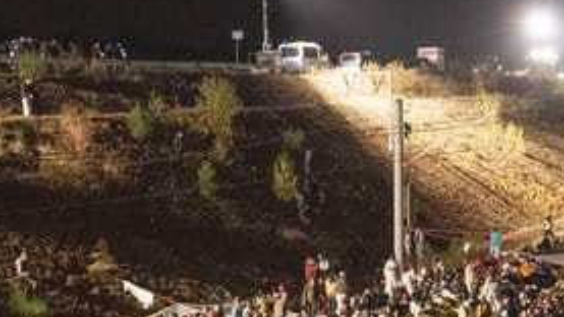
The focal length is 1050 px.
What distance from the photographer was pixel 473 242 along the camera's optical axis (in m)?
44.2

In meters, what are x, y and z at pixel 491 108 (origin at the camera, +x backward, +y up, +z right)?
(-67.00, 3.20, 13.41)

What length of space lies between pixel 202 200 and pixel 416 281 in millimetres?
12710

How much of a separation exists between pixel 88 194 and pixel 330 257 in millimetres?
9006

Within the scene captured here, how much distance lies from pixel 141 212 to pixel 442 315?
13.8 metres

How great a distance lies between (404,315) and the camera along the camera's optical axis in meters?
26.9

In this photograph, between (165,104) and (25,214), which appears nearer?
(25,214)

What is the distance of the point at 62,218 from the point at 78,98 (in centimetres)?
1140

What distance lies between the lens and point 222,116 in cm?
4418

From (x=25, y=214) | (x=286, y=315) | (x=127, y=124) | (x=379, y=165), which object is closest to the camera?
(x=286, y=315)

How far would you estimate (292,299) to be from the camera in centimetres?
3190

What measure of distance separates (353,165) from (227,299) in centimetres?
1925

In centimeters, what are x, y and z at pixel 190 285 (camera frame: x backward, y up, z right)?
(-3321, -402, -288)

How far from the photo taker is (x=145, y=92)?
48.1 metres

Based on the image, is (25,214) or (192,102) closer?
(25,214)

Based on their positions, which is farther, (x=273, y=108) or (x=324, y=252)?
(x=273, y=108)

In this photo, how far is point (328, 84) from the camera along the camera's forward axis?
60330mm

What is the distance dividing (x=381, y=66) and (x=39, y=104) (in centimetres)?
3244

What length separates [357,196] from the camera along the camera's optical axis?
4614 centimetres

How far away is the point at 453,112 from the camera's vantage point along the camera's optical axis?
64515 mm

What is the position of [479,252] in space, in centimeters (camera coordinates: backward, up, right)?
(-4038, -367, 768)

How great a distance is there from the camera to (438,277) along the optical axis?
30.6m

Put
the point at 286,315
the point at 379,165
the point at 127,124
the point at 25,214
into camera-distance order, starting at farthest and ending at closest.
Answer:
the point at 379,165 → the point at 127,124 → the point at 25,214 → the point at 286,315
